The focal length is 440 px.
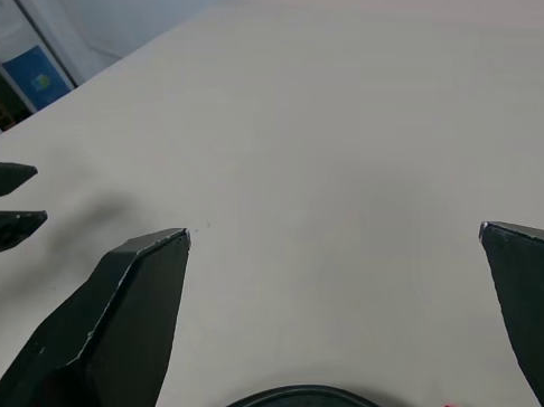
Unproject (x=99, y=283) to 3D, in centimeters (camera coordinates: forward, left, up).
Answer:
(7.0, 2.7, -1.3)

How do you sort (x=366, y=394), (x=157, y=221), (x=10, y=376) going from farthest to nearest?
1. (x=157, y=221)
2. (x=366, y=394)
3. (x=10, y=376)

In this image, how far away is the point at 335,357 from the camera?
9.12 inches

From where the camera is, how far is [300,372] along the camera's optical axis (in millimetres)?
233

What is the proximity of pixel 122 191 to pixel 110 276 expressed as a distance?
0.360 m

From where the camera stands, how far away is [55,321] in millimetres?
64

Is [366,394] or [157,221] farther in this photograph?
[157,221]

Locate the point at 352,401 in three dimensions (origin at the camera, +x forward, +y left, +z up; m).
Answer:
(0.202, -0.037, -0.091)

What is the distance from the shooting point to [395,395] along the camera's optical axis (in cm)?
20.8

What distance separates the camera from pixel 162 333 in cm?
8.5

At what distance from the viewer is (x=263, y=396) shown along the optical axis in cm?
21.7

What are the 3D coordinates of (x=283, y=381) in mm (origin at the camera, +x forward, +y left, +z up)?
(232, -6, -93)

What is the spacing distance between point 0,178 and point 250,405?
0.249 meters

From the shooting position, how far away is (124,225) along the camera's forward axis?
1.232 ft

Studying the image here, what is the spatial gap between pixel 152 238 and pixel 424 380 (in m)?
0.169

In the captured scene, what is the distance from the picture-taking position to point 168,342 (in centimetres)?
8.8

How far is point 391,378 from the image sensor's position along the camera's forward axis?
213 millimetres

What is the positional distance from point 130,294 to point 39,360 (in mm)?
15

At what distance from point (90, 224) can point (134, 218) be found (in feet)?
0.149

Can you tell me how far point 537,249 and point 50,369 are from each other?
0.264 ft

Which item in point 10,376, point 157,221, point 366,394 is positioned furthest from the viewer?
point 157,221

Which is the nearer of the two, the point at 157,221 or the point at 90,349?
the point at 90,349
